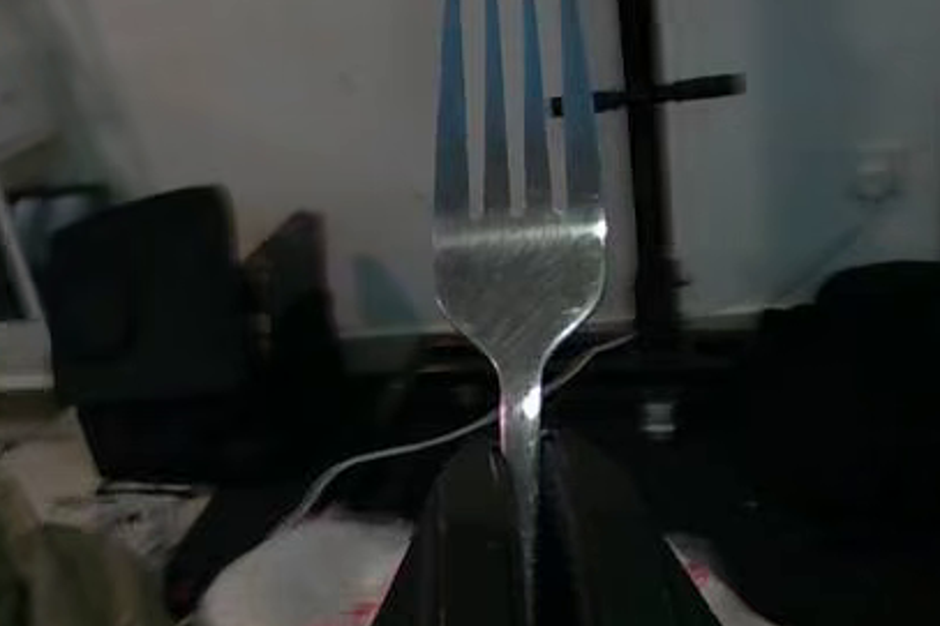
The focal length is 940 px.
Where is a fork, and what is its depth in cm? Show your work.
Pixel: (518, 276)
Opposite edges: (439, 299), (602, 288)
Size in the image = sqrt((602 - 439)^2 + (299 - 288)^2) = 163 px
Real size: about 2.0 cm
Depth = focal length * real size / size in the image = 940 * 2.0 / 163 = 11.5 cm
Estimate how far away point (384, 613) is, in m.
0.080
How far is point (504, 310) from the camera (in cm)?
11.6
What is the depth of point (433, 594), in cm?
7.8
